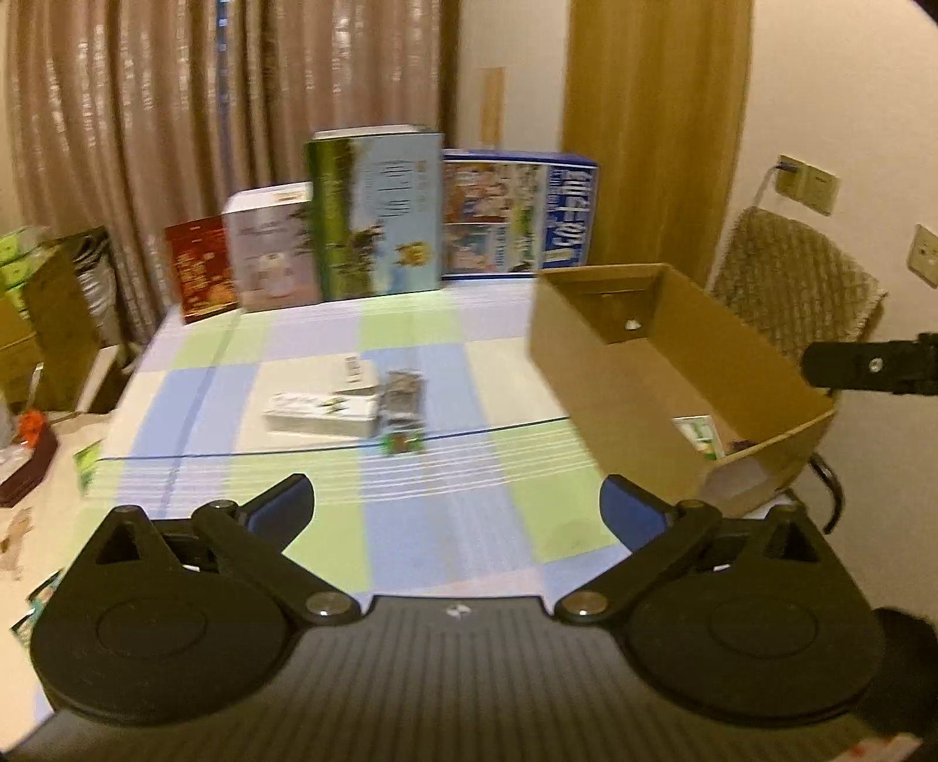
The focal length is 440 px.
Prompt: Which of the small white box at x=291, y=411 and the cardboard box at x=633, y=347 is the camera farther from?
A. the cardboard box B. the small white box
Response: A

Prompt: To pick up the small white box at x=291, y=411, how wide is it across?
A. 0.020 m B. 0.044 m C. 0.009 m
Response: B

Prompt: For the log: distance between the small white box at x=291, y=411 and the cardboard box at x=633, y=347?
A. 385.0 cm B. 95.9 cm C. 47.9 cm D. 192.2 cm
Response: C

